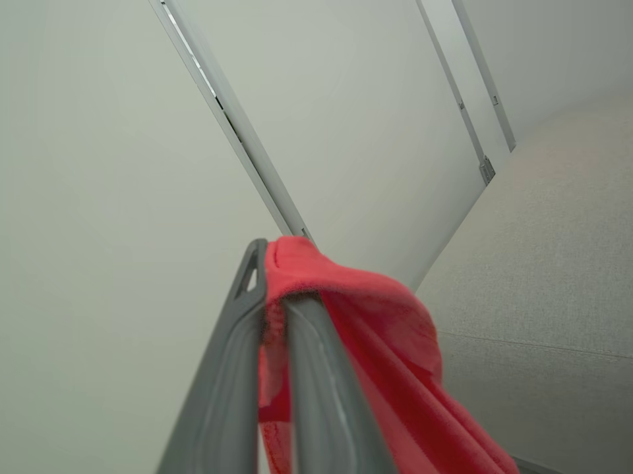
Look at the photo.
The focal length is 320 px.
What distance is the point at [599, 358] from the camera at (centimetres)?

38.5

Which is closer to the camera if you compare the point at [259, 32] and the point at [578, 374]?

point at [578, 374]

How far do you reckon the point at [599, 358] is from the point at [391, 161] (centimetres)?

78.5

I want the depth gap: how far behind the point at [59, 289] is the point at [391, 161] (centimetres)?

61.9

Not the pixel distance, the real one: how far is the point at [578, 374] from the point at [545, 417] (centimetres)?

8.5

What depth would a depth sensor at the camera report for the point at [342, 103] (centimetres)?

92.5

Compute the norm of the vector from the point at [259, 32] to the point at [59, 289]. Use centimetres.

69.5

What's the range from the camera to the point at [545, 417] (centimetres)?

43.9

